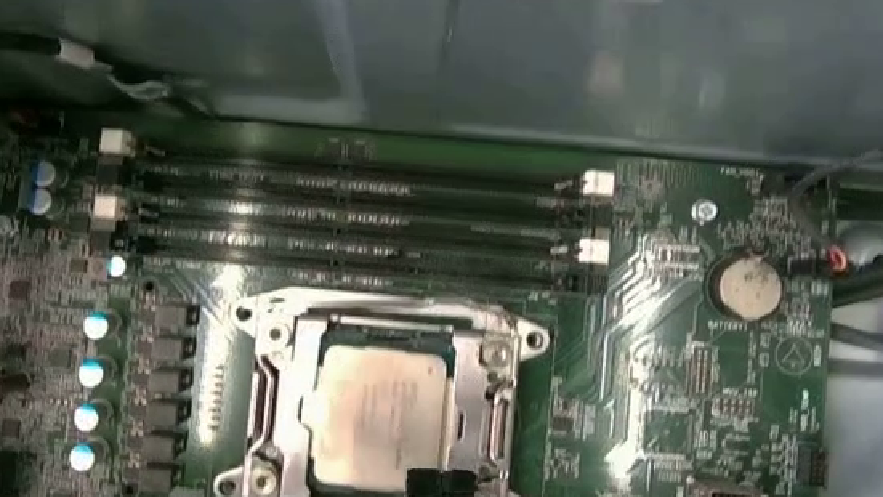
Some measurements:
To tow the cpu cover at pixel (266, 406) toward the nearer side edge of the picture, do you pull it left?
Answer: Yes.
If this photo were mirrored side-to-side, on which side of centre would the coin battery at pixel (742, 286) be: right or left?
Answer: Left.
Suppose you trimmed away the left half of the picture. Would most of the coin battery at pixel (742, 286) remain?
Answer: Yes.
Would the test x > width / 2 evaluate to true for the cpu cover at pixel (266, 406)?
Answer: No.
